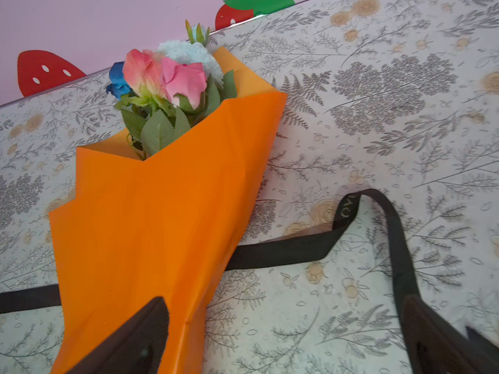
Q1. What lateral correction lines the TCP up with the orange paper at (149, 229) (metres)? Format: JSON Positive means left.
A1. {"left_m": 0.146}

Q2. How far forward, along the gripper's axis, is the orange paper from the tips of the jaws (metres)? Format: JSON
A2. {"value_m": 0.152}

